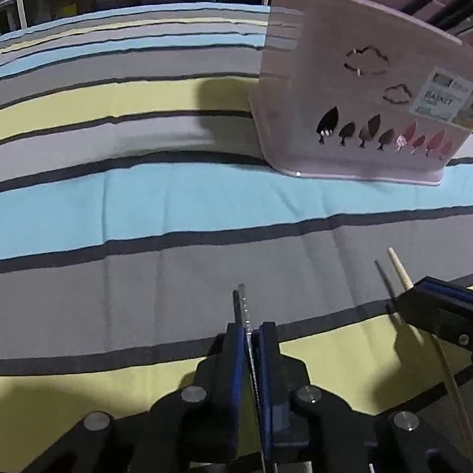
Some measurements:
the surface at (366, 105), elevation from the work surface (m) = 0.050
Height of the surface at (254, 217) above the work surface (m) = 0.000
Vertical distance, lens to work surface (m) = 0.128
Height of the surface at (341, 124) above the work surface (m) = 0.034
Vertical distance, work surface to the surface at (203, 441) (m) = 0.044
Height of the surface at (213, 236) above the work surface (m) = 0.000
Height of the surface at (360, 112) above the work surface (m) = 0.045
